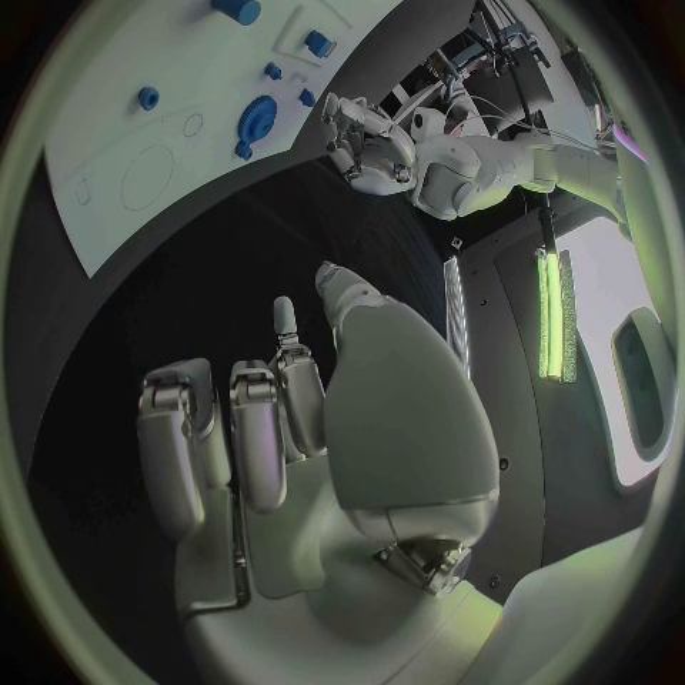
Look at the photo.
quick q: the surface at (191,190) under 0.1 metres from the cam?
=> no
how far is the surface at (239,140) from the surface at (191,190) in real life
In metres, please. Tell me briefly.
=> I'd say 0.08 metres.
How far is the surface at (437,243) from the surface at (493,330) (metres)? Tell me briefly.
=> Around 1.53 metres, point to point.
How far back from the surface at (270,179) is the surface at (477,301) along the optical axis (metres)? Tell me briefly.
=> Around 1.29 metres, I think.
Tell me if the surface at (239,140) is farther away than the surface at (437,243).
=> no
what depth is the surface at (483,377) at
In metres, please. Tell me briefly.
=> I'd estimate 1.24 metres.
What distance is there between the surface at (483,377) and the surface at (270,179) (metres)? Tell me briefly.
=> Approximately 1.64 metres.
How far from the camera would you say the surface at (493,330) is (metres)? Tell me briefly.
=> Somewhere near 1.36 metres.
